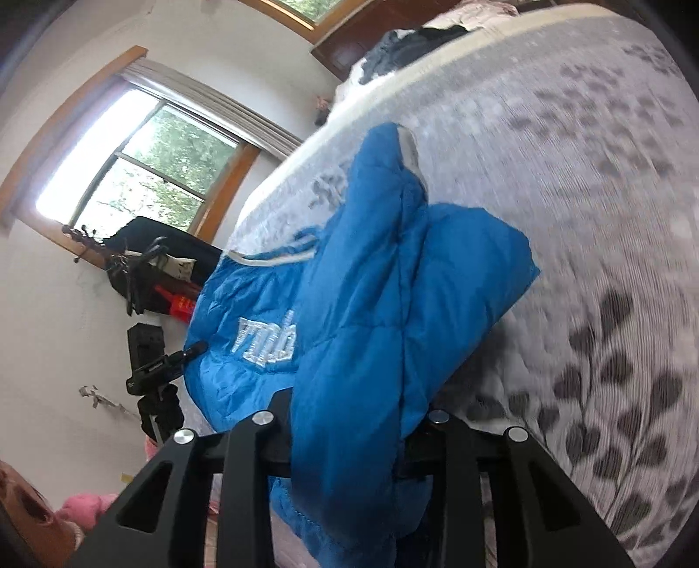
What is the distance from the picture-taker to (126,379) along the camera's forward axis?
112.3cm

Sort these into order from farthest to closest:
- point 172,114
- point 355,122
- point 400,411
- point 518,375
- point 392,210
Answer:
1. point 172,114
2. point 355,122
3. point 518,375
4. point 392,210
5. point 400,411

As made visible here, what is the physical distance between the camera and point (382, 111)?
1.335 ft

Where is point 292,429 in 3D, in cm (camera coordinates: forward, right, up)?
(7.8, -1.8, -4.4)

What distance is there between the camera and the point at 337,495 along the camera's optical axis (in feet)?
0.219

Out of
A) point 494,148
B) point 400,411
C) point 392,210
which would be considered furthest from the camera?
point 494,148

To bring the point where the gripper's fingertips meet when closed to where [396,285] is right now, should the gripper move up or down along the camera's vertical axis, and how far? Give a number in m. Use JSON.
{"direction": "up", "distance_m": 0.040}

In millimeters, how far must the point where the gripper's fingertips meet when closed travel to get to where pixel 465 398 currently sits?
83

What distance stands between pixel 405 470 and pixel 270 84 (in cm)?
306.1

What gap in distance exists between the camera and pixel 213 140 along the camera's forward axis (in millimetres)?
1835

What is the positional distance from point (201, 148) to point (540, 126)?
2393 millimetres

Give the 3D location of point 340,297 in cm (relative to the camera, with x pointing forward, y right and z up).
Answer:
(8.9, -0.3, 0.0)

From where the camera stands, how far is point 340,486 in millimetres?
67

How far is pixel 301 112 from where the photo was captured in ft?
7.493

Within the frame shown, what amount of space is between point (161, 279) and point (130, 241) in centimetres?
30.0

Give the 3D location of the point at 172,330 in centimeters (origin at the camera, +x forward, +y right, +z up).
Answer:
(142.8, -111.4, -21.4)

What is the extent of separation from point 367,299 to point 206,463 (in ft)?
0.256

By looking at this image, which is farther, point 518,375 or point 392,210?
point 518,375

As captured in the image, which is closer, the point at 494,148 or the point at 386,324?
the point at 386,324

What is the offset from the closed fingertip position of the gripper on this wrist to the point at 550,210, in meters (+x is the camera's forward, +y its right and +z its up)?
(0.010, 0.139, 0.096)

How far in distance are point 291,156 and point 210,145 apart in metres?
1.644

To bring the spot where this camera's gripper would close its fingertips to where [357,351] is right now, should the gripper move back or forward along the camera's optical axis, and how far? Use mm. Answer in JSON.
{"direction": "back", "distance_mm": 48}

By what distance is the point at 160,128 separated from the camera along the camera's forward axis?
4.828 feet

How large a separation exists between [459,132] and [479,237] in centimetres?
21.7

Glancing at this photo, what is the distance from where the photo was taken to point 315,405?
0.076m

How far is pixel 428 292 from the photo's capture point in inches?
3.70

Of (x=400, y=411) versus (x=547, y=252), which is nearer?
(x=400, y=411)
